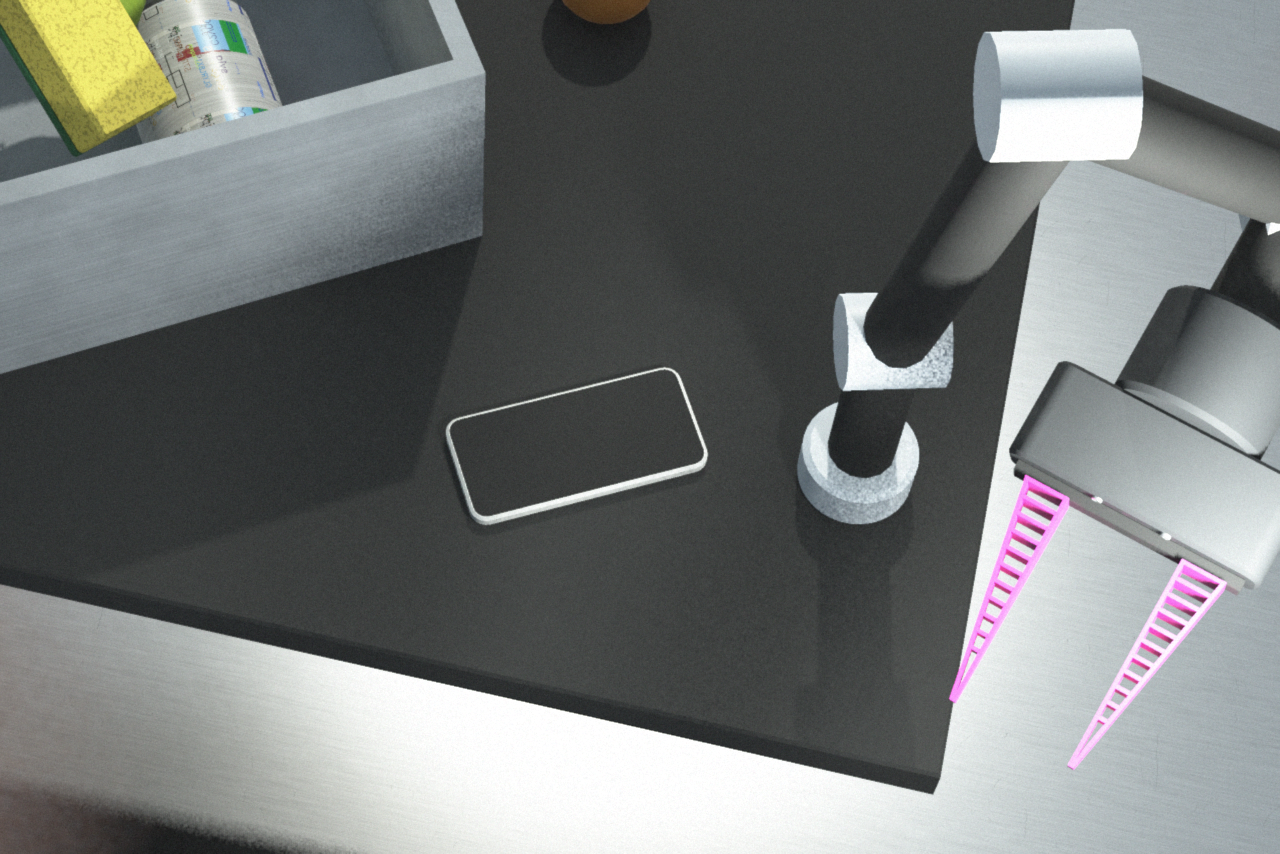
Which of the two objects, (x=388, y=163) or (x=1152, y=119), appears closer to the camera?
(x=1152, y=119)

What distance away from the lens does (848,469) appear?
61.19 inches

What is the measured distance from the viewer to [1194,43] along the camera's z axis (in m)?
2.686

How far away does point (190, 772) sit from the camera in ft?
7.419

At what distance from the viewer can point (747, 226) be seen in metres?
1.677

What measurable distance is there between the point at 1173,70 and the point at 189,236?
139.2 cm

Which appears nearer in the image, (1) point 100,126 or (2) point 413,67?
(1) point 100,126

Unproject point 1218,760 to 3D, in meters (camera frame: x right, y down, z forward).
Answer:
(0.497, 0.286, 2.323)

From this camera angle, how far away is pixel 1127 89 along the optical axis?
105.7 centimetres

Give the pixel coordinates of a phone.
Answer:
(575, 445)

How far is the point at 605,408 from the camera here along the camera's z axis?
1.600 m

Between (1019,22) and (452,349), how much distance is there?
44.4cm

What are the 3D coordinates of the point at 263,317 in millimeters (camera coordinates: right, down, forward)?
(-226, -66, 1625)

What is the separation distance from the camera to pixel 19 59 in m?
1.521

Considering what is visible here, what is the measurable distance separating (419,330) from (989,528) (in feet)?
3.010

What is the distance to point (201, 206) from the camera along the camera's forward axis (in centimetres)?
152.3

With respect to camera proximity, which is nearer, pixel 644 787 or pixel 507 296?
pixel 507 296

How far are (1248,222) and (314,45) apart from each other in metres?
0.702
